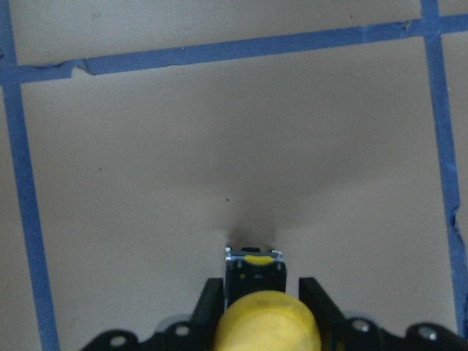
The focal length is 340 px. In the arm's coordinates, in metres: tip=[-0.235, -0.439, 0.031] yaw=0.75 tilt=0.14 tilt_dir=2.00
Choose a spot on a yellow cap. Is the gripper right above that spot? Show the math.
Yellow cap: at (265, 321)
Where the gripper would land: (260, 297)
Error right in the picture ≈ -0.002 m
Error up in the picture ≈ 0.006 m (measured parallel to the ground, though from here the point appears below the landing spot)
Picture right, in the arm's axes = (cos(yaw), sin(yaw)) = (cos(0.75), sin(0.75)) = (0.732, 0.682)
Picture up, in the arm's axes = (-sin(yaw), cos(yaw)) = (-0.682, 0.732)
Move = error right * picture right + error up * picture up = -0.002 * (0.732, 0.682) + 0.006 * (-0.682, 0.732) = (-0.006, 0.003) m
Target = tip + move = (-0.235, -0.439) + (-0.006, 0.003) = (-0.241, -0.436) m
Length of the move = sqrt((-0.006)^2 + 0.003^2) = 0.007 m
Lined up (within 0.02 m)? 0.007 < 0.02, so yes
